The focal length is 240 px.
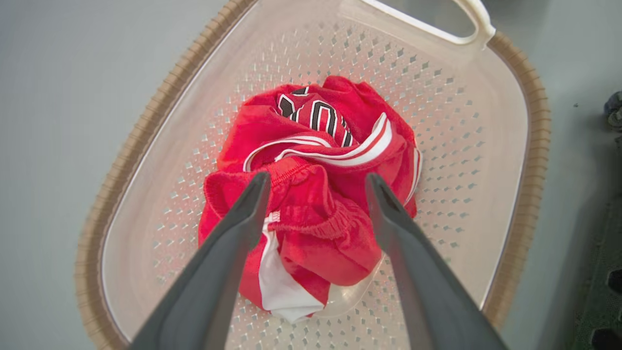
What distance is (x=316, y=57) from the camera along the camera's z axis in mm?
246

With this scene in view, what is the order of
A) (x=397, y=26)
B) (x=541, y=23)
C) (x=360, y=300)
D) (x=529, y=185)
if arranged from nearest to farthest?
(x=529, y=185)
(x=397, y=26)
(x=360, y=300)
(x=541, y=23)

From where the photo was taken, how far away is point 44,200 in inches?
11.37

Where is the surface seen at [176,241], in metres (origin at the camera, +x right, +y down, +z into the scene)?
(-0.101, 0.056, 0.177)

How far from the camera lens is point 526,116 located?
17.5 centimetres

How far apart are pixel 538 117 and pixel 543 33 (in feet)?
1.044

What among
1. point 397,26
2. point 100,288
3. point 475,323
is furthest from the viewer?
point 397,26

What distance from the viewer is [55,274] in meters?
0.275

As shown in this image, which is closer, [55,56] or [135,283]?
[135,283]

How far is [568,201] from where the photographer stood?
311 millimetres

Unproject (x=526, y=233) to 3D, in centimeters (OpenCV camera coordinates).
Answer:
(14.0, 4.2, 14.8)

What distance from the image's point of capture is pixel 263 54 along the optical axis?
0.199 m

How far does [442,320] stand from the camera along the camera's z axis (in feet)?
0.177

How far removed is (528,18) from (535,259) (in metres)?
0.359

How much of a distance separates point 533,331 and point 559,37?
433 mm

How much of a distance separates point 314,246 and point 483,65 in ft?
0.649

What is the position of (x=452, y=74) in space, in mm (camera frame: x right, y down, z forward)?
(128, -84, 213)

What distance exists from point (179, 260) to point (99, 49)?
13.68 inches

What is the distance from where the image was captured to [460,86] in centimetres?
21.5

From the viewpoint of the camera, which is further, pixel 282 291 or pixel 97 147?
pixel 97 147

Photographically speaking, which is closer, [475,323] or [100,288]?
[475,323]

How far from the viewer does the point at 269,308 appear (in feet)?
0.642

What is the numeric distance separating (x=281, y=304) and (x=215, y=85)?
0.180 meters
